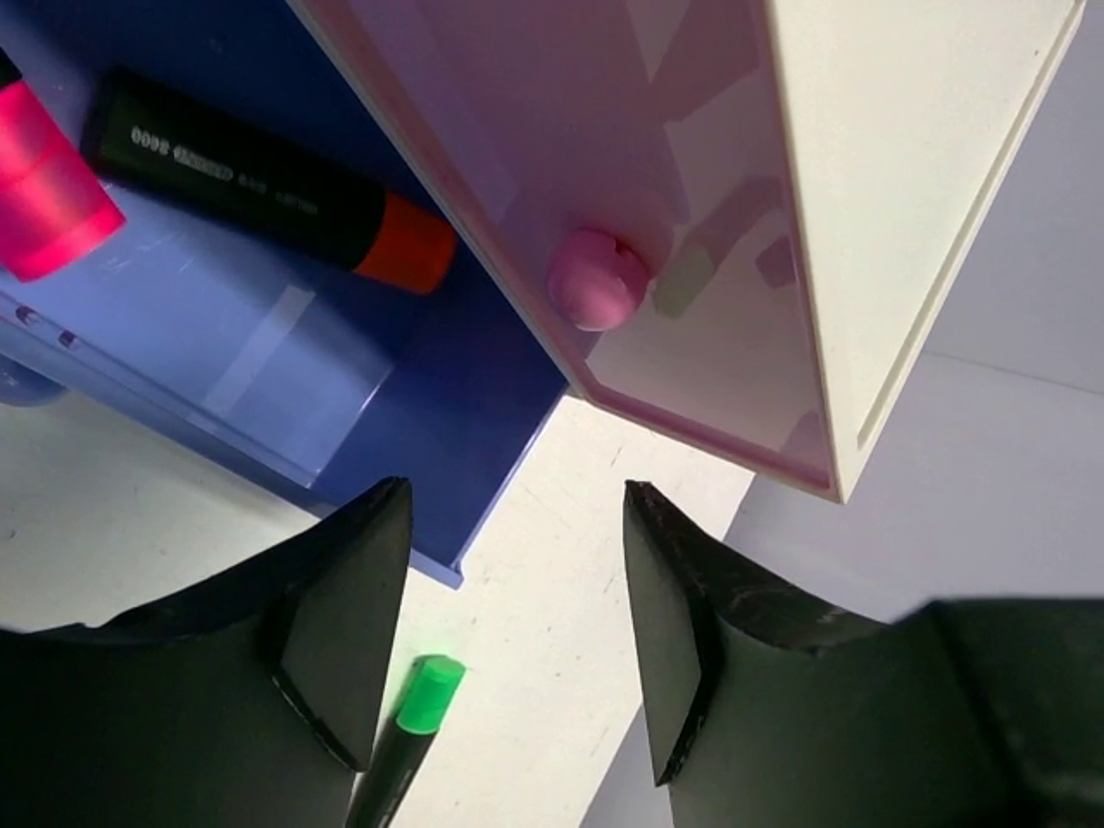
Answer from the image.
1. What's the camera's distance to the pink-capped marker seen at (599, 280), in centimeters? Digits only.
12.1
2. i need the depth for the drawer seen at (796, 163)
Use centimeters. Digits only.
8.1
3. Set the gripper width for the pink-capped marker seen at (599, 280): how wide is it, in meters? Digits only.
0.018
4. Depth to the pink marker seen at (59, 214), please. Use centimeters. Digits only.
14.0
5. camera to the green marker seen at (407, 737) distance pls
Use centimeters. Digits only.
31.7
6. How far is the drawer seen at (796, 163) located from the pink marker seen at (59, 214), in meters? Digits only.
0.145
